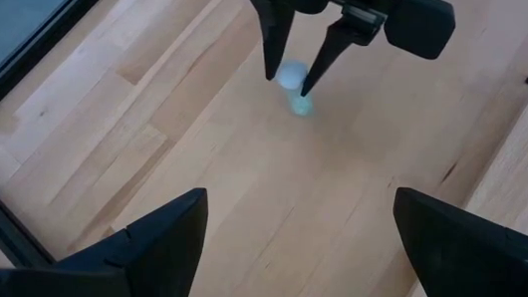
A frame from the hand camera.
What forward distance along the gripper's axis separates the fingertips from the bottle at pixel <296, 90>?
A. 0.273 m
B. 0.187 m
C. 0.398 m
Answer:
B. 0.187 m
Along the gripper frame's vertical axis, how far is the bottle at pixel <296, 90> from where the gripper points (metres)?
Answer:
Up: 0.007 m.
